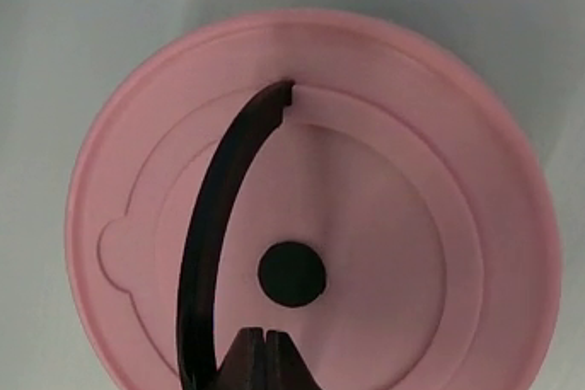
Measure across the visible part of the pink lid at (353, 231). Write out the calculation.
Physical size ≈ 11.5 cm
Endpoints: (71, 194), (558, 259)
Size in the image = sqrt((558 - 71)^2 + (259 - 194)^2) = 491 px
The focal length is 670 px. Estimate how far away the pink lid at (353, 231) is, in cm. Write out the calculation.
Distance = focal length * physical size / size in the image = 670 * 11.5 / 491 = 15.7 cm
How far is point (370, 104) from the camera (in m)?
0.14
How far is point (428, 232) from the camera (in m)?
0.15
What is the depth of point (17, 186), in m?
0.26
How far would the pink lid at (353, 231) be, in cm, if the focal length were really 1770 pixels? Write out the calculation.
Distance = focal length * physical size / size in the image = 1770 * 11.5 / 491 = 41.5 cm
